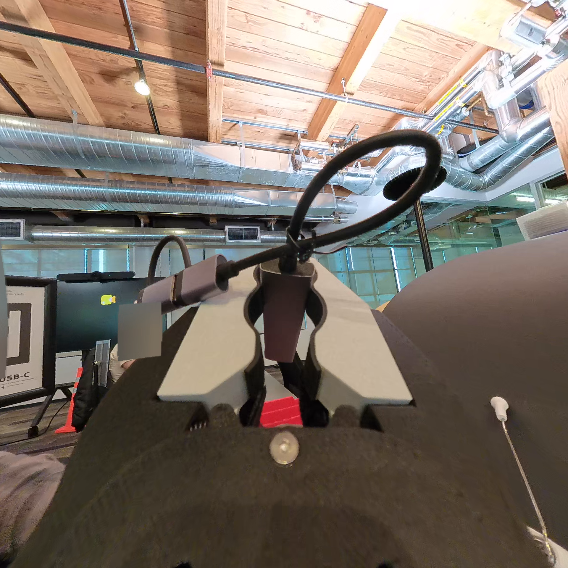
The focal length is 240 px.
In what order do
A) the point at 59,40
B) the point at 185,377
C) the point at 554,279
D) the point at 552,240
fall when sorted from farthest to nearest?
the point at 59,40 > the point at 552,240 > the point at 554,279 > the point at 185,377

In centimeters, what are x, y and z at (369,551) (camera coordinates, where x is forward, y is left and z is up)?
(3.8, -1.3, -4.2)

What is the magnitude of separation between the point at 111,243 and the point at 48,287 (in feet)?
14.776

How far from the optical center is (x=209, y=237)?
15.360 ft

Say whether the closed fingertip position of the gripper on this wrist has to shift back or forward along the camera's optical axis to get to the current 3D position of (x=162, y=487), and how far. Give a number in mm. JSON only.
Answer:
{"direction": "back", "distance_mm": 109}

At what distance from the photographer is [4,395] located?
559mm

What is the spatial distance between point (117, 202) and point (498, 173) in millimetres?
4731

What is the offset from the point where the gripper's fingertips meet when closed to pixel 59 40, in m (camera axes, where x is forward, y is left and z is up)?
(1.431, 1.491, 1.602)

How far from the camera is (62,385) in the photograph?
3057mm

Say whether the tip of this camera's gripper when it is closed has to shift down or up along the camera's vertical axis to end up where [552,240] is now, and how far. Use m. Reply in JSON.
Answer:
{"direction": "up", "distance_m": 0.040}

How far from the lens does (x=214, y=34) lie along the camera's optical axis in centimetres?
175.7

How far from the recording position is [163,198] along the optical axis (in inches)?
125.41

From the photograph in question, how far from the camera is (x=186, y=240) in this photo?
15.111ft

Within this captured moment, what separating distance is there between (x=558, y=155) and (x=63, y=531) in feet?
14.206

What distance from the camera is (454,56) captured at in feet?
7.862

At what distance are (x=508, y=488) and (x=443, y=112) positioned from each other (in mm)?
3178

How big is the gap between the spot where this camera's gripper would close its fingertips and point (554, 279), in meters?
0.282

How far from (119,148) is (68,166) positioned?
625 millimetres

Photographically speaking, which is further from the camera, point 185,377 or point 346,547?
point 185,377

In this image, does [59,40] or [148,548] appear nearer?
[148,548]

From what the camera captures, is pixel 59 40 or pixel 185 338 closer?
pixel 185 338

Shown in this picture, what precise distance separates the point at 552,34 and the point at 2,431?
20.258ft

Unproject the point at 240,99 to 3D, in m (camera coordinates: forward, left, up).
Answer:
(2.618, 0.473, 2.030)

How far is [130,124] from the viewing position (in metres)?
2.800

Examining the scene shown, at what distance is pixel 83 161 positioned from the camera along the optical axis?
245.5 cm

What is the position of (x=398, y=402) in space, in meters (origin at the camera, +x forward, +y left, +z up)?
(0.062, -0.030, -0.031)

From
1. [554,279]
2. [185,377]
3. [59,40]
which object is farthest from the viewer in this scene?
[59,40]
